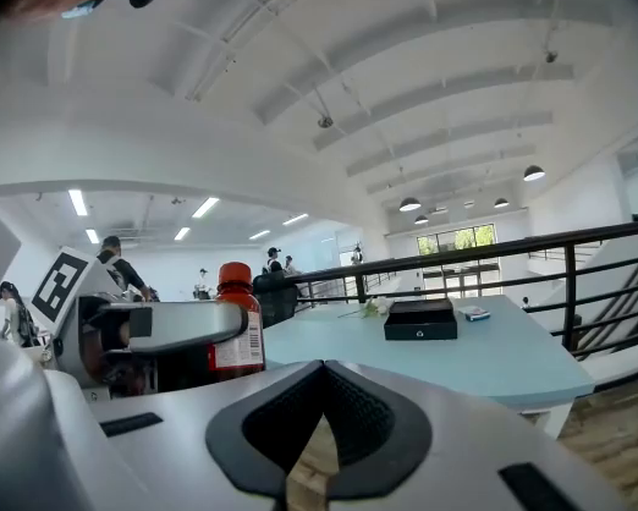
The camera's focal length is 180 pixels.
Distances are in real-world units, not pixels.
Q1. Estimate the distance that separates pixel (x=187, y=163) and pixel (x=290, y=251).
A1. ~4518 mm.

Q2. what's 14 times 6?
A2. 14 times 6 is 84.

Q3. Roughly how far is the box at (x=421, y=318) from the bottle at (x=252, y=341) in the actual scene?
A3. ~679 mm.

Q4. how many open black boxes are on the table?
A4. There is one open black box on the table.

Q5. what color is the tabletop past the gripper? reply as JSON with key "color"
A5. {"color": "light blue"}

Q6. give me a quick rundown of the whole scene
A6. A gripper with dark fingertips is in the foreground, in a bright white indoor space with a curved, beamed ceiling and hanging lamps. Ahead is a table with a few items on it and a metal railing behind. Several people are in the background on the left.

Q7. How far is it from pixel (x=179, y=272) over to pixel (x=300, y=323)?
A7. ~5574 mm.

